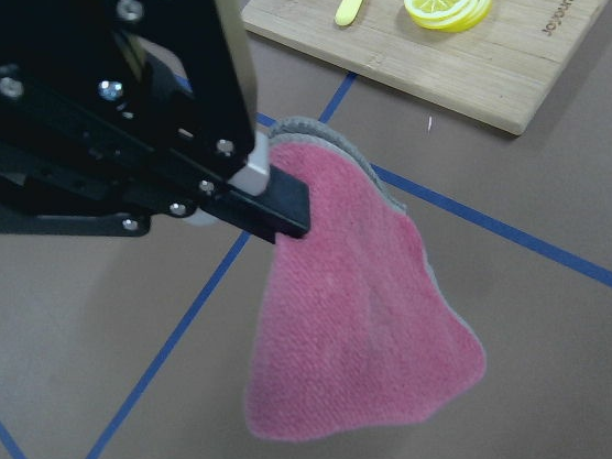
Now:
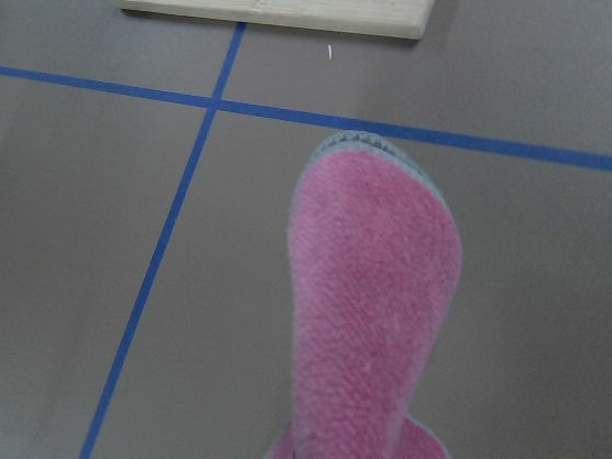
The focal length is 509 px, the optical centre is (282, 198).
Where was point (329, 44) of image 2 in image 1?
[431, 116]
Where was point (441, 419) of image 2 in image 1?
out of view
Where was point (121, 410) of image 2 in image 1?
[158, 394]
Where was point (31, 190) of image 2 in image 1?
hidden
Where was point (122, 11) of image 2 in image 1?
[246, 32]
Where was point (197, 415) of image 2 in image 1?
[224, 421]
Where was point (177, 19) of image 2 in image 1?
[294, 53]
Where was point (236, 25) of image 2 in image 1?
[347, 74]
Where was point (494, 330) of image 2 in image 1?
[521, 430]
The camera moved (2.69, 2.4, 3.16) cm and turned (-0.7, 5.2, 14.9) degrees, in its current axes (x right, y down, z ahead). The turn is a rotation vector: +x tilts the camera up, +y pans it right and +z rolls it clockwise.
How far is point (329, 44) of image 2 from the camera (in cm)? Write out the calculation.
Same point in image 1: (431, 116)
Lens distortion: small
Corrected for the turn = (431, 116) rotated by (0.7, -5.2, -14.9) degrees = (357, 82)
Disparity in y = 82 - 44 = 38 px
Pixels from centre = 82 - 198 = -116 px
Depth = (focal length * move down - pixels from centre * move ahead) / disparity = (509 * 2.4 - (-116) * 3.16) / 38 = (1221.6 - (-366.56)) / 38 = 1588.16 / 38 = 41.8 cm
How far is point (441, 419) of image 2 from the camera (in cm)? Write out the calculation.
Same point in image 1: out of view, so can't triangulate
Estimated depth ≈ 31.5 cm
